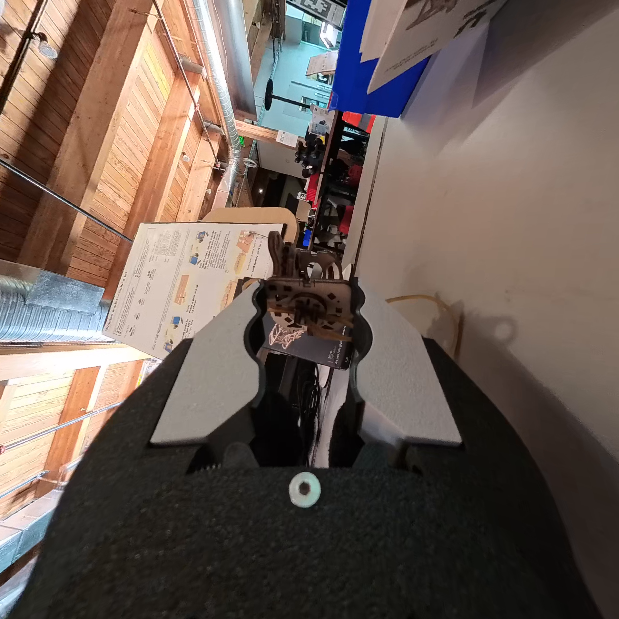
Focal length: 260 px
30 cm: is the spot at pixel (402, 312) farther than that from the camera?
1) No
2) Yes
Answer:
1
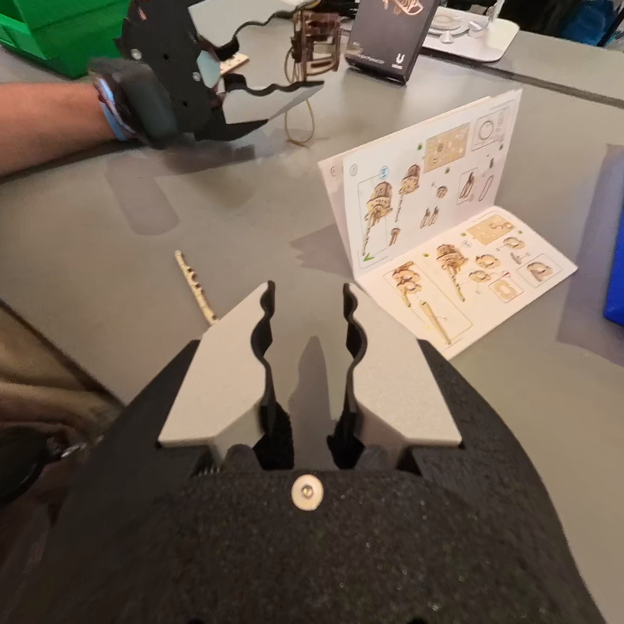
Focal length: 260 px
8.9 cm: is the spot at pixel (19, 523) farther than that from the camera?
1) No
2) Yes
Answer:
2
